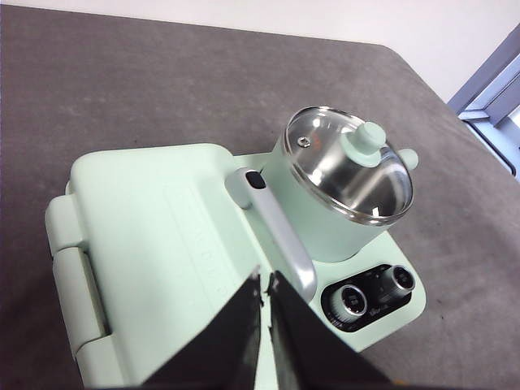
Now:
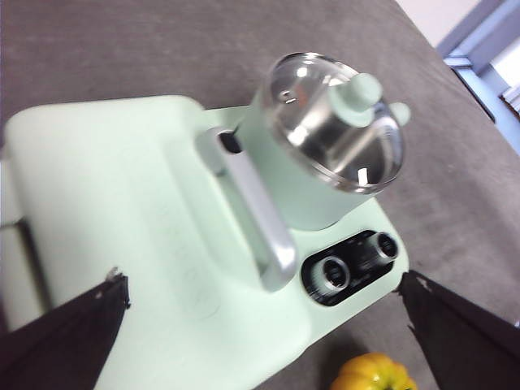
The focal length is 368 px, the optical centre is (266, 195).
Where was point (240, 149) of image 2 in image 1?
[264, 185]
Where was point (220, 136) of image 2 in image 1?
[247, 174]
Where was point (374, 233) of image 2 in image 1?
[391, 267]
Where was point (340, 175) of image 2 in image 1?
[354, 209]
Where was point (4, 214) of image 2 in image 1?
[70, 237]
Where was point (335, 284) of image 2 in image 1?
[353, 311]
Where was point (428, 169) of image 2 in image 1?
[444, 212]
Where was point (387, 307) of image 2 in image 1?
[408, 342]
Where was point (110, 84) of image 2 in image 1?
[152, 136]
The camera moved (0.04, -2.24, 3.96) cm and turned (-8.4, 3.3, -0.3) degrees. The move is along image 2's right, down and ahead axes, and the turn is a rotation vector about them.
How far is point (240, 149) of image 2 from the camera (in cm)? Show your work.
Same point in image 1: (264, 185)
Lens distortion: small
Corrected for the turn = (264, 185) rotated by (8.4, -3.3, 0.3) degrees = (243, 130)
Disparity in y = 130 - 149 = -19 px
Pixels from centre = 130 - 195 = -65 px
Depth = (focal length * move down - pixels from centre * move ahead) / disparity = (368 * (-2.24) - (-65) * 3.96) / (-19) = (-824.32 - (-257.4)) / (-19) = -566.92 / (-19) = 29.8 cm
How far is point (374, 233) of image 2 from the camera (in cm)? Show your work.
Same point in image 1: (391, 267)
Lens distortion: small
Corrected for the turn = (391, 267) rotated by (8.4, -3.3, 0.3) degrees = (366, 212)
Disparity in y = 212 - 233 = -21 px
Pixels from centre = 212 - 195 = 17 px
Depth = (focal length * move down - pixels from centre * move ahead) / disparity = (368 * (-2.24) - 17 * 3.96) / (-21) = (-824.32 - 67.32) / (-21) = -891.64 / (-21) = 42.5 cm
